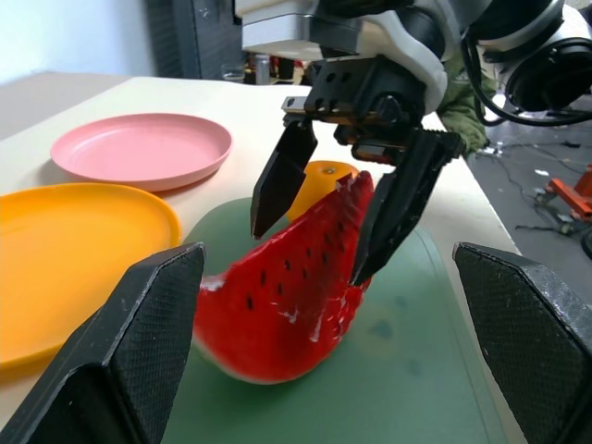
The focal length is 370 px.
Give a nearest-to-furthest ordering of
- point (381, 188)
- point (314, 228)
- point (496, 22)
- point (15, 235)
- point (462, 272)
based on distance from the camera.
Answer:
point (462, 272), point (381, 188), point (314, 228), point (496, 22), point (15, 235)

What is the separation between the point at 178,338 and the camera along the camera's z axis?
0.081 metres

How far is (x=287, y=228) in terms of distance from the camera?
183mm

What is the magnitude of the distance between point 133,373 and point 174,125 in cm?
47.9

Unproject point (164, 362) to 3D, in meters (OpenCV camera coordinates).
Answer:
(-0.027, 0.028, 0.073)

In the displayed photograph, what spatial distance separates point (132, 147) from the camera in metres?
0.443

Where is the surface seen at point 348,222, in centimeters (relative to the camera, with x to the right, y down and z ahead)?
(2.9, 0.0, 20.5)

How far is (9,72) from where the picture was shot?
2.220 feet

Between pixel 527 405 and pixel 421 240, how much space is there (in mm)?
252

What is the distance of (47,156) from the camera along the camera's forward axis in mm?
425

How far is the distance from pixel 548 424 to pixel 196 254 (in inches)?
3.26

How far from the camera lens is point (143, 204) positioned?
0.325 m

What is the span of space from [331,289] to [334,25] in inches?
5.04

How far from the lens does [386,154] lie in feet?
0.644

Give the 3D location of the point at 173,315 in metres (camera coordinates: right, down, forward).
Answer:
(-0.027, 0.020, 0.079)

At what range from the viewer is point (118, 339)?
0.060 metres

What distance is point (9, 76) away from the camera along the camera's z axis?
0.678 metres

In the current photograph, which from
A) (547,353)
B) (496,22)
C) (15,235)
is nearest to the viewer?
(547,353)

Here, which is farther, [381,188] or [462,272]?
[381,188]

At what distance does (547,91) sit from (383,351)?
0.222 m

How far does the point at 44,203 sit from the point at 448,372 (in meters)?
0.346
